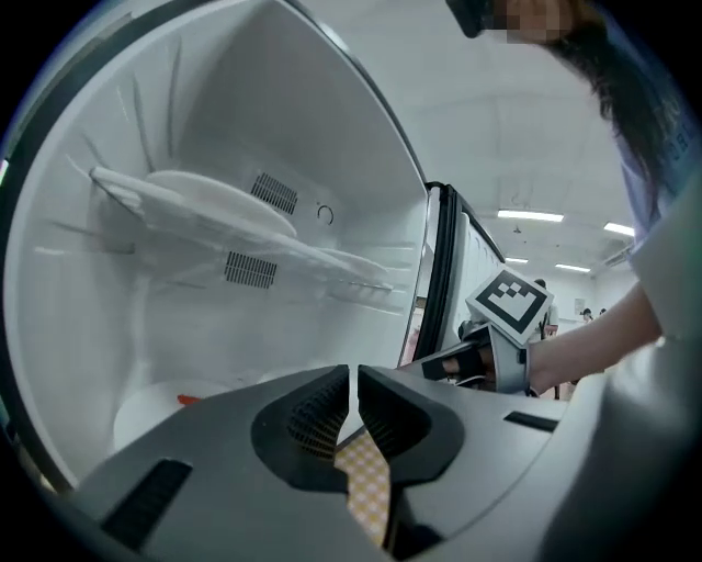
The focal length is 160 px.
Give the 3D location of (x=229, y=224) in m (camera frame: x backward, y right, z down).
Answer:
(-0.089, -0.079, -0.037)

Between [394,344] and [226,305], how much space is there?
0.945 feet

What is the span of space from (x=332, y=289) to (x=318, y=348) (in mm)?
143

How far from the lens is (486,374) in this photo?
107 mm

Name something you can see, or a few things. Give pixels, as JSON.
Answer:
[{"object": "shrimp plate", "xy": [148, 408]}]

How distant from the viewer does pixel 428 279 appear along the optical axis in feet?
0.904

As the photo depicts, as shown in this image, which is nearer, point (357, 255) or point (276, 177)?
point (276, 177)

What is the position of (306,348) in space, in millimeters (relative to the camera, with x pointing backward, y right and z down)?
(-357, -106, 153)

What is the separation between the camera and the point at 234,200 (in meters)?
0.082

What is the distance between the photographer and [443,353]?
13.1 cm

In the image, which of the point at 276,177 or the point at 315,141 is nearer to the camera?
the point at 315,141

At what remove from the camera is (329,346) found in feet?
1.150

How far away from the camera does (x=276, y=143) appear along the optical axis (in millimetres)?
207

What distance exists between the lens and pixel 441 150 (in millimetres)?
2208

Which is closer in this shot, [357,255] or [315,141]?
[315,141]

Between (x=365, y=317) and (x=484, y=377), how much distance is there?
22.5 cm

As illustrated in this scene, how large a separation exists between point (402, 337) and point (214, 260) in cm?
32.7

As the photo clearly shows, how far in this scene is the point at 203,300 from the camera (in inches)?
7.82
